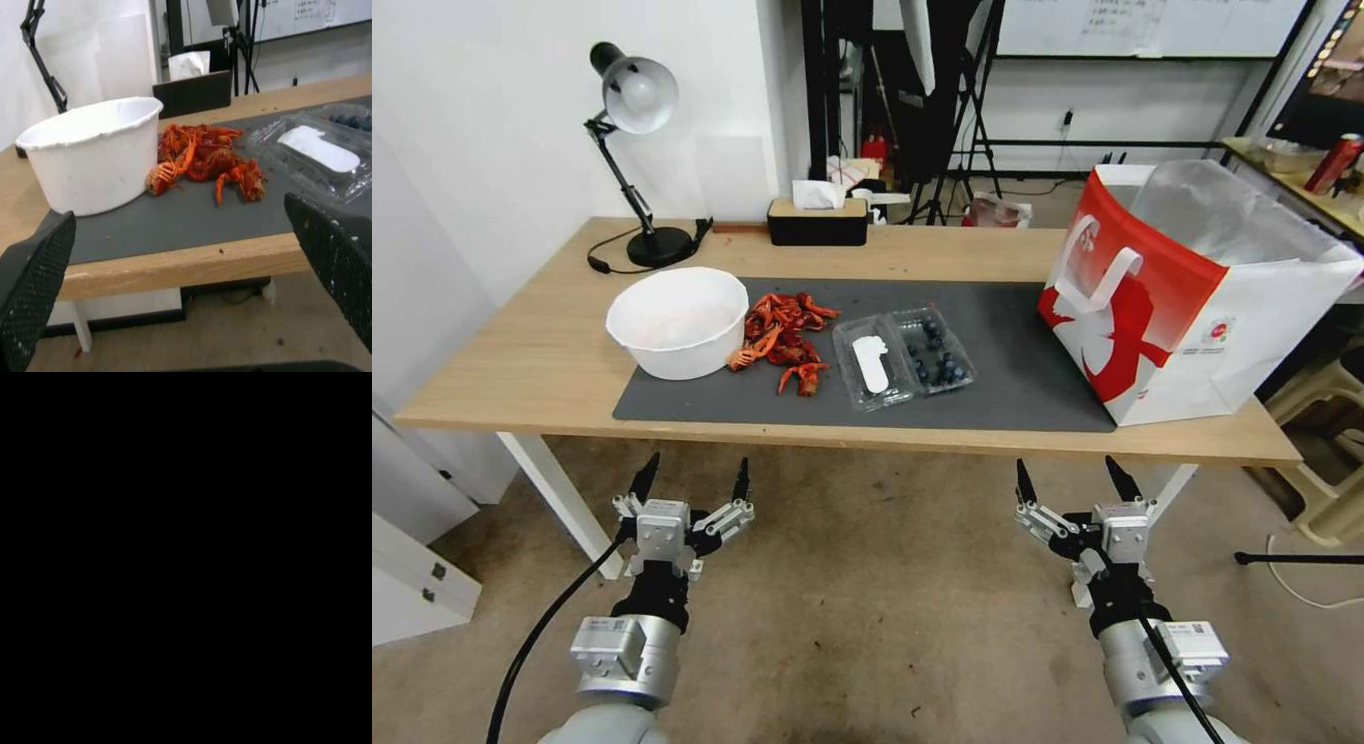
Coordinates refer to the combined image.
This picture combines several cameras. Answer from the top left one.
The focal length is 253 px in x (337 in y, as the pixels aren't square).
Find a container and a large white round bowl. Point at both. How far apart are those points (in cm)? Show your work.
Container: pixel (364, 120), depth ≈ 41.6 cm
Large white round bowl: pixel (93, 151), depth ≈ 31.7 cm
Offset in the image plane ≈ 43.0 cm
Depth offset = 41.6 − 31.7 = 9.9 cm
Straight-line distance = √(offset in the image plane² + depth offset²) = √(43.0² + 9.9²) = 44.1 cm
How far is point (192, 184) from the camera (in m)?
0.383
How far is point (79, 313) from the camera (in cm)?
108.9
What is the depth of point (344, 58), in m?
2.809
